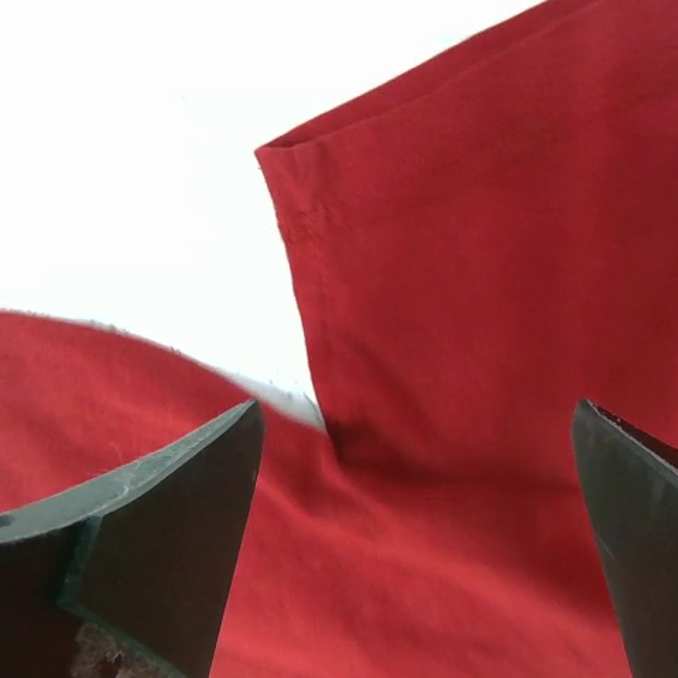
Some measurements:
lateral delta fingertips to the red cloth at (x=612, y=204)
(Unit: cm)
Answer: It's 5.1 cm to the right.
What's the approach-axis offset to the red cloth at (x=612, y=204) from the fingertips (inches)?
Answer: Around 1.4 in to go.
